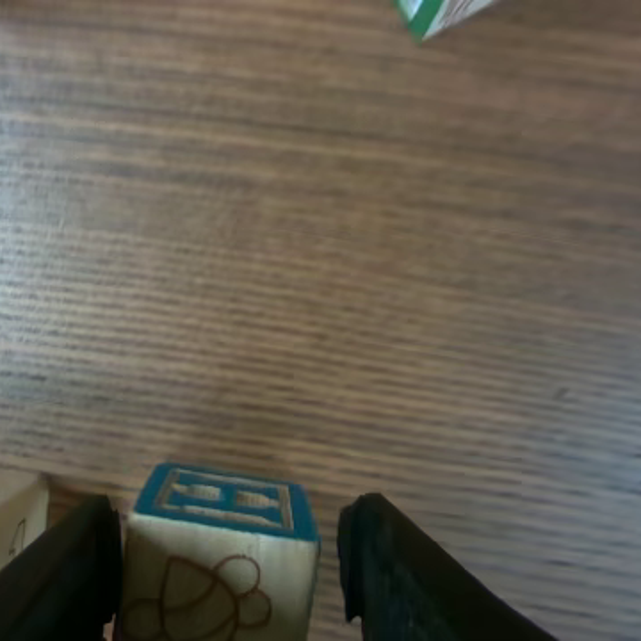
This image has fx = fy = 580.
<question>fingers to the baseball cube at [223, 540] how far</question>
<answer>1.5 centimeters</answer>
